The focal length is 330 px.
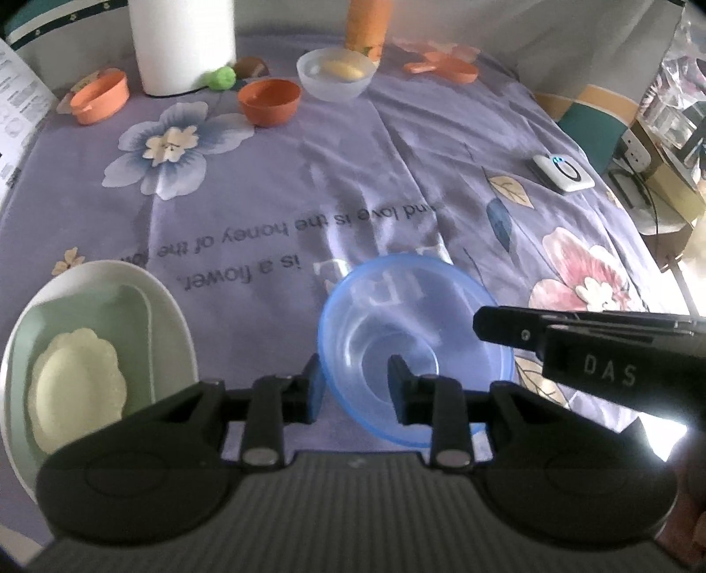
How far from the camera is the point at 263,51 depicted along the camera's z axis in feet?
1.322

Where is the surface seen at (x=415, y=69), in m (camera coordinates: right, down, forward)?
(0.087, -0.305, 0.395)

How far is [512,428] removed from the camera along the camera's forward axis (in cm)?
6.7

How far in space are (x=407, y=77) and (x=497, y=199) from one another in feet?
0.828

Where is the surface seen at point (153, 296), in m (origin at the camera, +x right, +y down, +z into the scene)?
(-0.128, 0.010, 0.179)

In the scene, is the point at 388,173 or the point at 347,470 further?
the point at 388,173

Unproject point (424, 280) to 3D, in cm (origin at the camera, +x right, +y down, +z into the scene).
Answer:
(3.9, -0.1, 18.1)

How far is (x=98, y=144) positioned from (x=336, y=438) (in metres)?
0.407

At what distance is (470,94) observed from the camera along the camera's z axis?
40.6 centimetres

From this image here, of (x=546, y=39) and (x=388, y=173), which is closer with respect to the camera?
(x=388, y=173)

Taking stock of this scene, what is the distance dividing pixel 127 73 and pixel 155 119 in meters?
0.195

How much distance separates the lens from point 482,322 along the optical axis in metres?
0.163

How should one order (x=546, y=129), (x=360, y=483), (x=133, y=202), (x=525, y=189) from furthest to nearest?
(x=546, y=129) → (x=525, y=189) → (x=133, y=202) → (x=360, y=483)

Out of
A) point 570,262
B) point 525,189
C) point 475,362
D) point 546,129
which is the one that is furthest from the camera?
point 546,129

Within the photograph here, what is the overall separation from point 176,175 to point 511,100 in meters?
0.492

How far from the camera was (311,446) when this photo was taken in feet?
0.551

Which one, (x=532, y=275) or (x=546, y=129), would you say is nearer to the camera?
(x=532, y=275)

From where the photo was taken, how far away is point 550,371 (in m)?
0.102

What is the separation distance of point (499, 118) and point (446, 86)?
0.094 meters

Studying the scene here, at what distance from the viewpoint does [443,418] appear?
0.077m

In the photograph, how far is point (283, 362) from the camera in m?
0.192

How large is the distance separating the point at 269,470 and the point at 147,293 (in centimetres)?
17.1

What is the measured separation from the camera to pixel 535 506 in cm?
4.1
